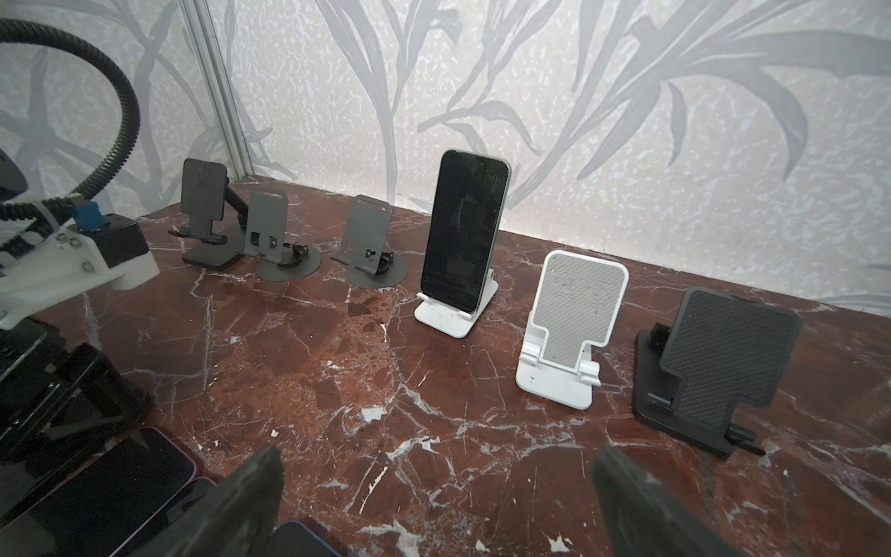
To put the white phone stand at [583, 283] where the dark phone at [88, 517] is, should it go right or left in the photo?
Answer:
left
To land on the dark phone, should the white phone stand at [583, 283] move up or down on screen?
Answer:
down
